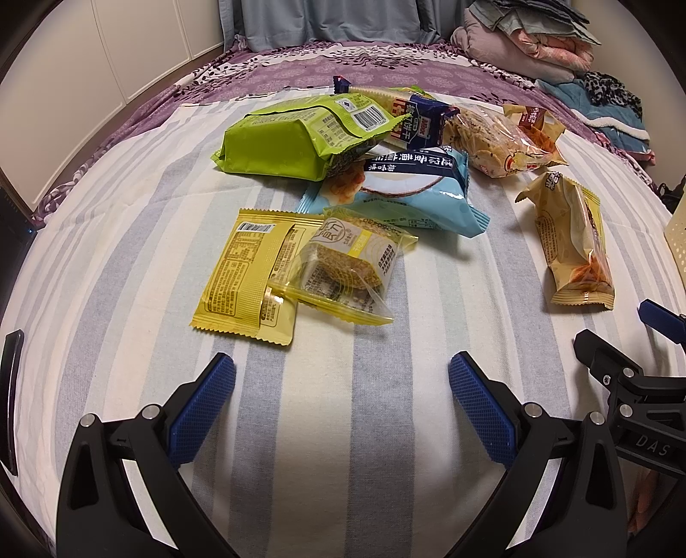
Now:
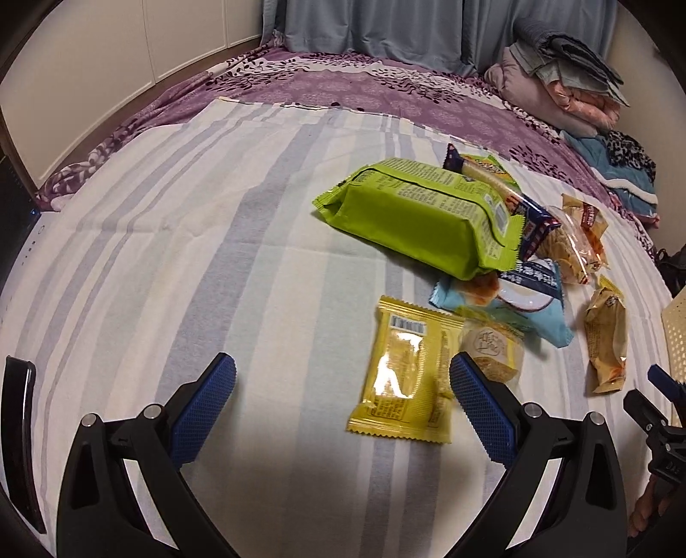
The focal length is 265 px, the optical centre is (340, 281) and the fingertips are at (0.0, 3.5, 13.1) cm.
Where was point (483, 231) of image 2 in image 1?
[327, 127]
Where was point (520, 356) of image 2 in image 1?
[384, 248]
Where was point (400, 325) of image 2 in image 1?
[247, 228]
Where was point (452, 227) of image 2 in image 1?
[291, 131]
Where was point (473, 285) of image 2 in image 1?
[337, 185]
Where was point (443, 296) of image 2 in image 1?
[309, 204]
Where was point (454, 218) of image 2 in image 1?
[288, 123]
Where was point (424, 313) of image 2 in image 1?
[278, 216]
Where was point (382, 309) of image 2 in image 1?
[237, 220]
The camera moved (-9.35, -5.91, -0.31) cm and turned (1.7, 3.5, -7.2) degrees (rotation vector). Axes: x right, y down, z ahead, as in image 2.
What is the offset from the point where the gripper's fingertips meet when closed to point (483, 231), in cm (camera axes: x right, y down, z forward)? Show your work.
Match in image 1: (327, 127)
Lens distortion: too large to triangulate
Estimated depth ~ 14.5 cm
Right of the camera ~ 8.9 cm
Down from the camera ~ -3.1 cm
From the fingertips = (right, down, depth) - fingertips = (8.9, -3.1, 14.5) - (0.0, 3.5, 13.1) = (8.9, -6.6, 1.4) cm
Between the fingers? no
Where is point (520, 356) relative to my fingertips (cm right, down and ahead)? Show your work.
Match in image 1: (384, 248)
Lens distortion: too large to triangulate
Estimated depth ~ 12.7 cm
Right of the camera ~ 10.8 cm
Down from the camera ~ 4.5 cm
From the fingertips = (right, down, depth) - fingertips = (10.8, 4.5, 12.7) - (0.0, 3.5, 13.1) = (10.8, 1.0, -0.4) cm
Between the fingers? no
